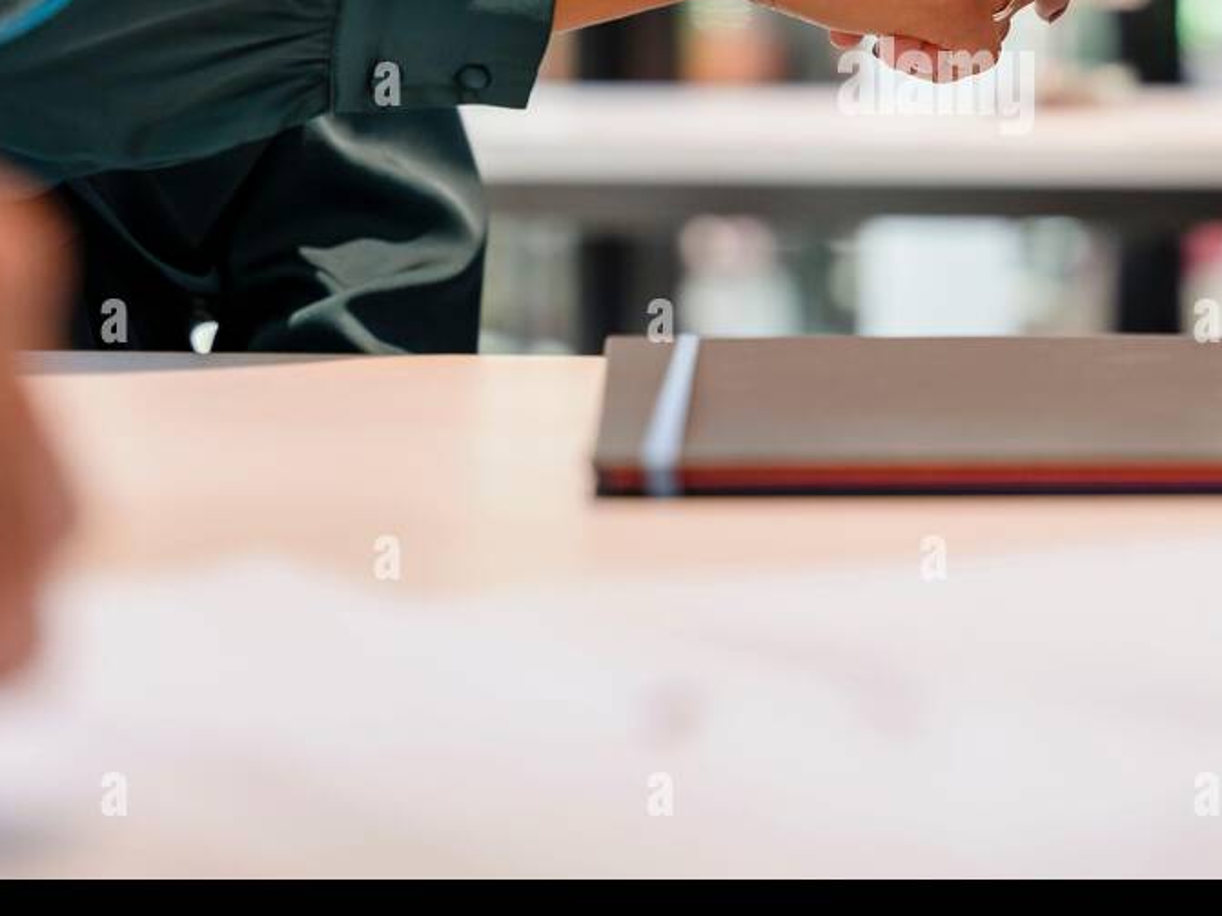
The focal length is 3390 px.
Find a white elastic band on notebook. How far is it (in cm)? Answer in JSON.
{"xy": [669, 421], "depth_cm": 106.8}
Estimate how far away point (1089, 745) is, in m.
0.84
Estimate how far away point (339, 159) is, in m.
1.43
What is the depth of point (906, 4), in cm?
150.3
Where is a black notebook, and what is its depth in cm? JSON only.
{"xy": [1006, 414], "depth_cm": 107.9}
